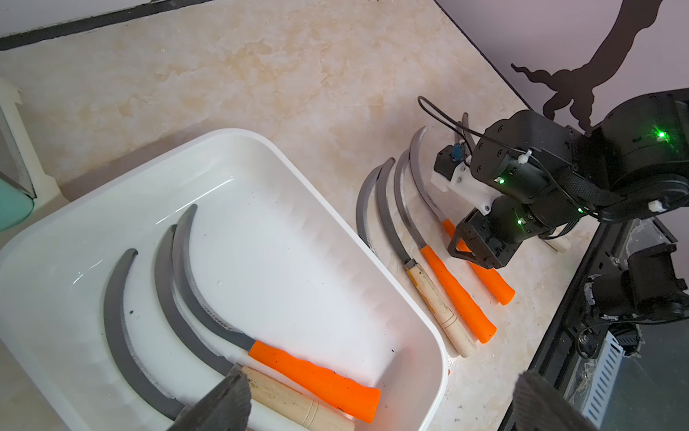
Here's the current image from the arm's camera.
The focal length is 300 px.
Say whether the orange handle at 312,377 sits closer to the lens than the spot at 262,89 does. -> Yes.
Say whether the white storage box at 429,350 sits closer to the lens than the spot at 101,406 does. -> No.
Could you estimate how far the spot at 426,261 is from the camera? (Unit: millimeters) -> Maybe 422mm.
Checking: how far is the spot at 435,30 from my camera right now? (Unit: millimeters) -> 631mm, roughly.
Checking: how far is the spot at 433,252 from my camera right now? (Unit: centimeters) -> Roughly 42.0cm from the viewpoint.
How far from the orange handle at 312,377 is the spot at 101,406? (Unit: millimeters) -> Estimated: 172mm.
